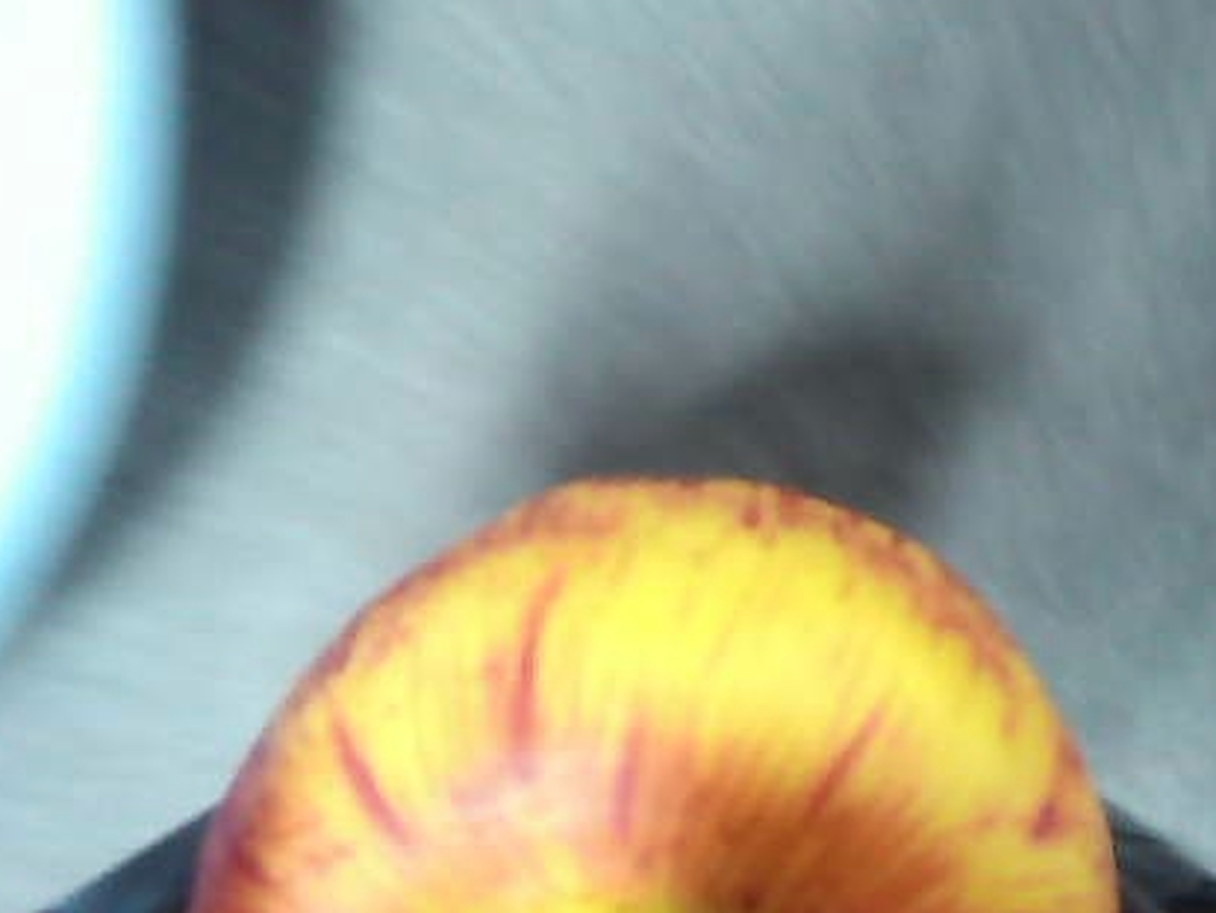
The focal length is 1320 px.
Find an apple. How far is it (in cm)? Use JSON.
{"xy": [675, 811], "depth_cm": 8.0}
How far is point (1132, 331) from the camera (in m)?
0.15
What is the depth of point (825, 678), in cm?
8.2
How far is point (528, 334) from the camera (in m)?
0.16
